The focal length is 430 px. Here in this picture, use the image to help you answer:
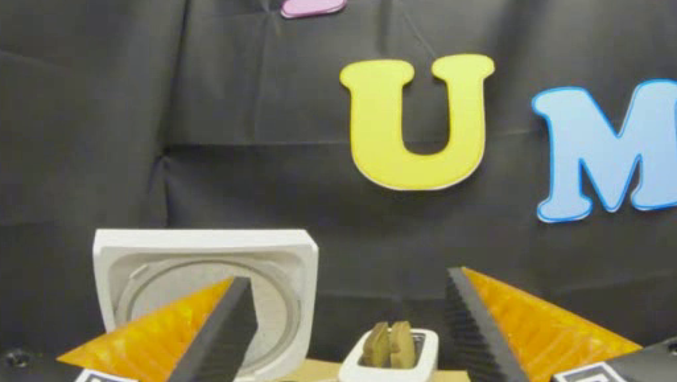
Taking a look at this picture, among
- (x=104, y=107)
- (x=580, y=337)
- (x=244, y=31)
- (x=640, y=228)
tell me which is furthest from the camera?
(x=244, y=31)

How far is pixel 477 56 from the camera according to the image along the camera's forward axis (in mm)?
852

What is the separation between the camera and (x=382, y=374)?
57.5 cm

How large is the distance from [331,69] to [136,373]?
38.44 inches

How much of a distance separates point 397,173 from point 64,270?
0.824 meters

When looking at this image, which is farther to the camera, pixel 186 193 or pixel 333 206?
pixel 186 193

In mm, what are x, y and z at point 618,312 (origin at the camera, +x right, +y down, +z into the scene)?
(571, 333, 720)

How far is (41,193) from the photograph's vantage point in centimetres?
78.8

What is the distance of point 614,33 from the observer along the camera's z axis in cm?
71.8

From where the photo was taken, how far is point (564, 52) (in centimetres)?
77.2

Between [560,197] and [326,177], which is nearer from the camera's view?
[560,197]

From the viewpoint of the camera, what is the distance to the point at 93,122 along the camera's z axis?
0.920 meters

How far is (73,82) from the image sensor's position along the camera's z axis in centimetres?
84.6

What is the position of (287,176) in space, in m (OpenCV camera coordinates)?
(-0.124, -0.038, 1.016)

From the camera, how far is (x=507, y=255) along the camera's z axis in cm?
83.2

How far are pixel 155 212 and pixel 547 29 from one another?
114.9 centimetres

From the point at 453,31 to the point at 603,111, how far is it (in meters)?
0.404

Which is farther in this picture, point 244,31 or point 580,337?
point 244,31

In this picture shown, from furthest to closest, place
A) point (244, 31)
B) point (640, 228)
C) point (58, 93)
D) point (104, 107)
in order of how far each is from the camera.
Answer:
1. point (244, 31)
2. point (104, 107)
3. point (58, 93)
4. point (640, 228)

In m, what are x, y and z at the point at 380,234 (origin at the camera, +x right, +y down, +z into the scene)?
(0.092, 0.112, 0.931)

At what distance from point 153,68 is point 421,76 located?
768 mm

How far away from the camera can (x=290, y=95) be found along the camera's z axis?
40.31 inches

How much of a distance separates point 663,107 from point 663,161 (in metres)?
0.128
